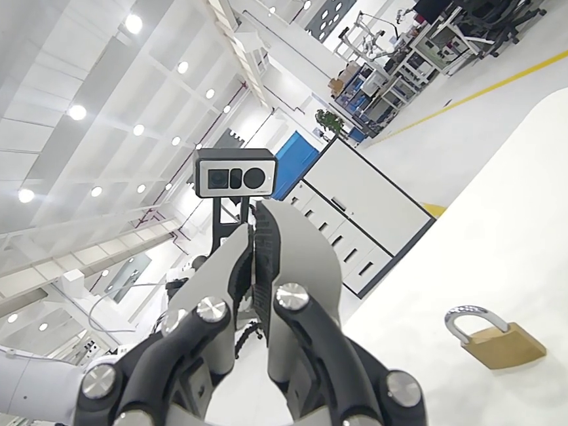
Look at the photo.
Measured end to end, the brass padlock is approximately 64mm.
